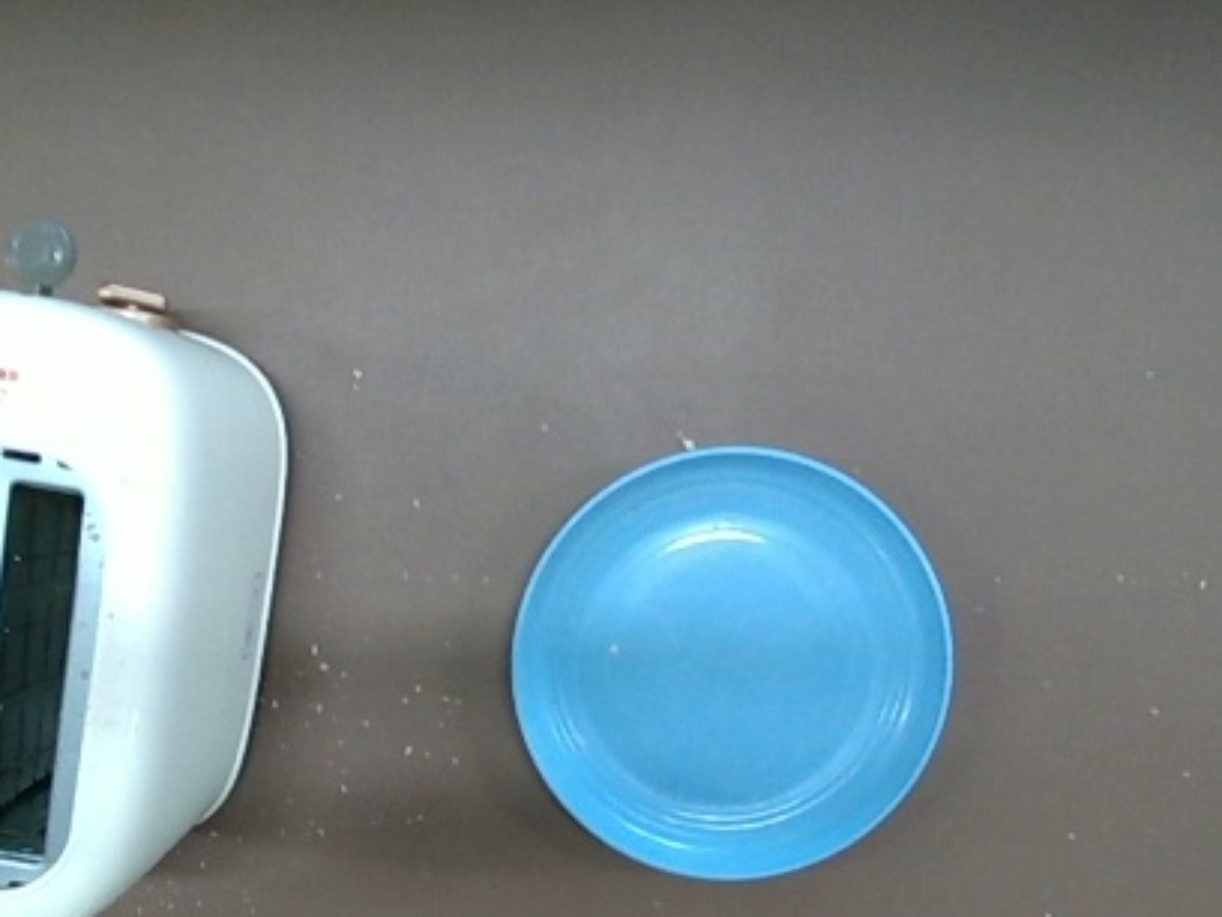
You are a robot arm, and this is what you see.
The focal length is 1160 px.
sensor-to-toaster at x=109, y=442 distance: 376 millimeters.
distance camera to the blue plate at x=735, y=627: 538 millimeters.
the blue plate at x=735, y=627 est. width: 197 millimeters.
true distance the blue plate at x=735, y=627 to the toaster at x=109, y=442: 290 millimeters.
